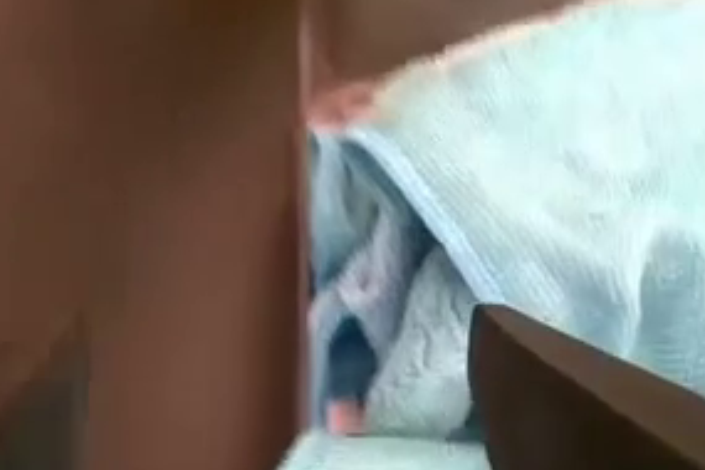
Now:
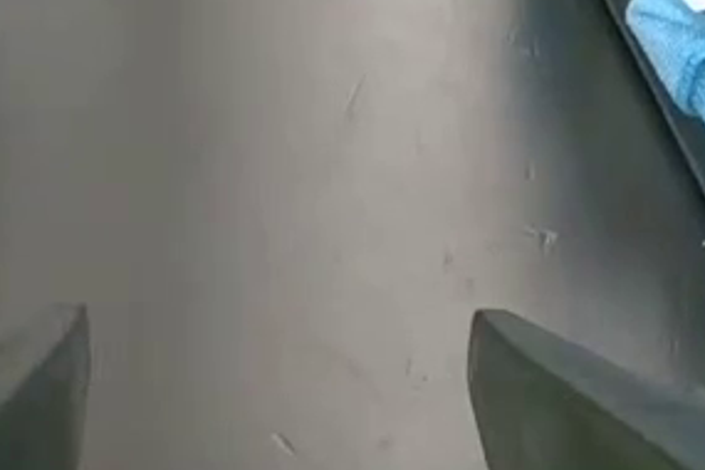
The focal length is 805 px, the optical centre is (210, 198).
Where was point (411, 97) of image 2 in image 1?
hidden
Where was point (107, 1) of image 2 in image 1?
out of view
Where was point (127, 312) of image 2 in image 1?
out of view
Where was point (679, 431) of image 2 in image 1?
on the gripper
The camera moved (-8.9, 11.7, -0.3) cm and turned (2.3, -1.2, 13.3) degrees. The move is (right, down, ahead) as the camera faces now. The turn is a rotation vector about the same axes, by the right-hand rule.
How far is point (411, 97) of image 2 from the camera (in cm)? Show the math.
Same point in image 1: hidden, so can't triangulate
Depth by eye: about 26.7 cm
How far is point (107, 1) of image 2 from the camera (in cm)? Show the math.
Same point in image 1: out of view, so can't triangulate
Depth by eye: about 30.0 cm
